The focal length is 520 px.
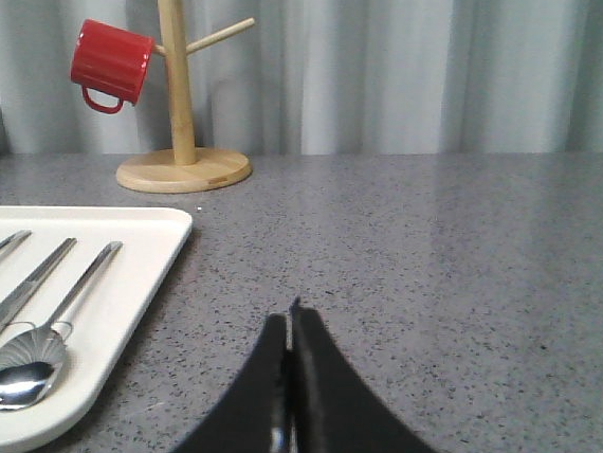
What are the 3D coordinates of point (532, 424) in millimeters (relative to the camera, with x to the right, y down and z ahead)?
(102, 88, 240)

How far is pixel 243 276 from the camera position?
0.365 m

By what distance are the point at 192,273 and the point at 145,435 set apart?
0.149m

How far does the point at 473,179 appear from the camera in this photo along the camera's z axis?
57.1 centimetres

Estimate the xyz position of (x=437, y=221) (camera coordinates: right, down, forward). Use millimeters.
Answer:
(118, -4, 459)

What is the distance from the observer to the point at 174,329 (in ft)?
0.998

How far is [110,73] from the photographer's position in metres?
0.499

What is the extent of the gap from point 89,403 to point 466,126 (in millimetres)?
576

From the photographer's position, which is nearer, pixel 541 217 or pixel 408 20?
pixel 541 217

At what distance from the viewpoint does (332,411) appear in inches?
2.99

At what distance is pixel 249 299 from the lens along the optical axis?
336 mm

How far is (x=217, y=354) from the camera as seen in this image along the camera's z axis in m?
0.283

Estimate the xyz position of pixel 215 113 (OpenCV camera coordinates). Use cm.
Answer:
(-11.0, -14.4, 65.8)

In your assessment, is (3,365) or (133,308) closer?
(3,365)

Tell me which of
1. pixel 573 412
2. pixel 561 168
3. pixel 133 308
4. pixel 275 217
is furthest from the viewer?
pixel 561 168

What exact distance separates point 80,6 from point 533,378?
0.618 m

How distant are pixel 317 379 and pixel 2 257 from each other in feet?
1.244

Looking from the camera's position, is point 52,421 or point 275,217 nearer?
point 52,421

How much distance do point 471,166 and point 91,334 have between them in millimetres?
471

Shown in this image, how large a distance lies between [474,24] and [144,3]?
0.395m

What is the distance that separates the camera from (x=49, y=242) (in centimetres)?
41.2

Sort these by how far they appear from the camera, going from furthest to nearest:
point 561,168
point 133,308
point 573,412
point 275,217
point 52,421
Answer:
point 561,168
point 275,217
point 133,308
point 573,412
point 52,421

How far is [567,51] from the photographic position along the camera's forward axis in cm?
62.5
